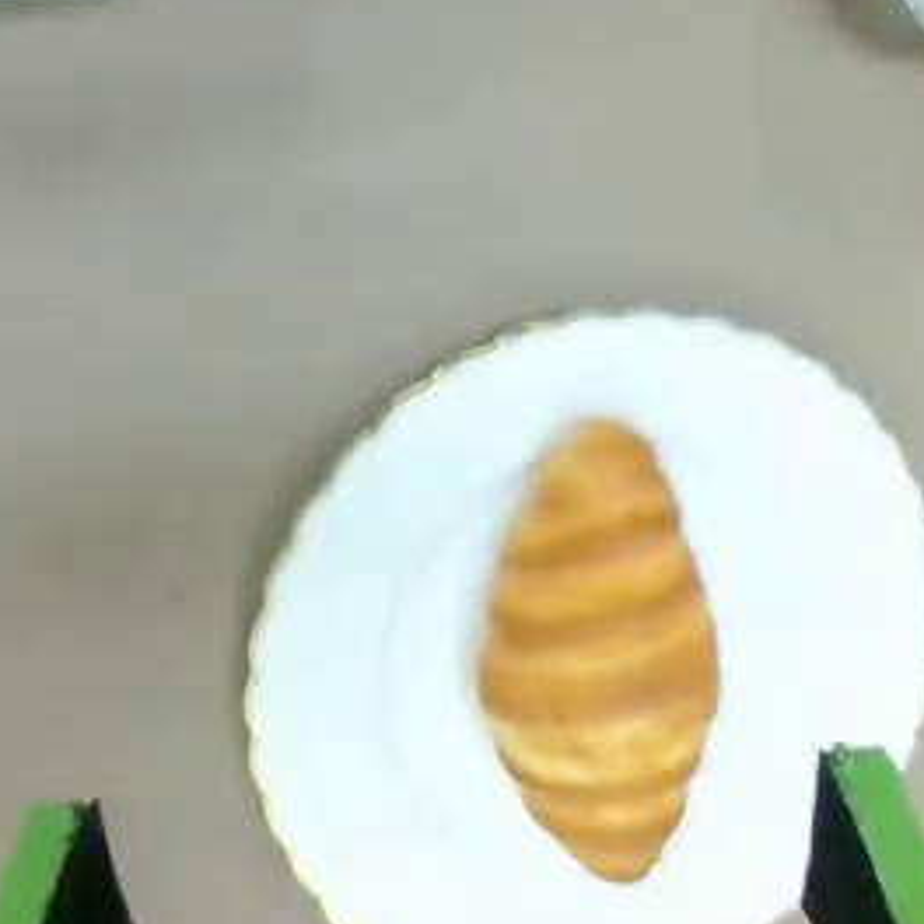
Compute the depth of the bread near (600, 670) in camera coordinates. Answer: 335 mm
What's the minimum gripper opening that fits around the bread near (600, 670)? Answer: 66 mm
